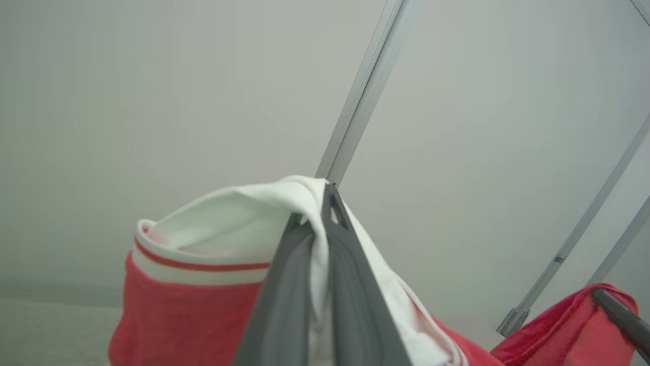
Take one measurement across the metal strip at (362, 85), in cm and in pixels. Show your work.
Physical span ≈ 6.4 cm
Endpoints: (353, 82), (380, 93)
Span in the image = √((380 − 353)² + (93 − 82)²) = 29 px
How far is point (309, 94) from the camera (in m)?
0.491
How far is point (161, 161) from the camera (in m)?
0.459
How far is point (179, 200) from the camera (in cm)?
49.0
